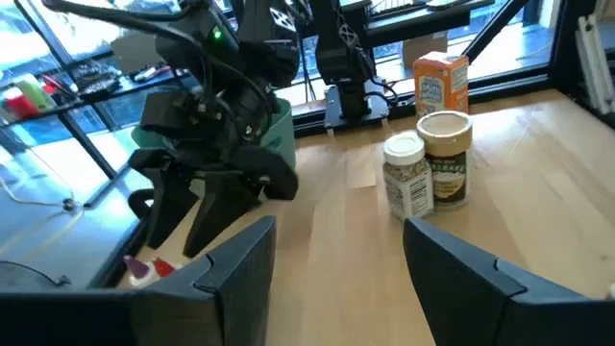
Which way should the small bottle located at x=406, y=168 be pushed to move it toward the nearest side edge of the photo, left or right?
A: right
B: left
A
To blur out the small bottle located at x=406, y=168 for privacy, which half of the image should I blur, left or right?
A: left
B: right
B
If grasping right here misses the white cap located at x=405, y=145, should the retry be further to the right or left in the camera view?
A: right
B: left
A
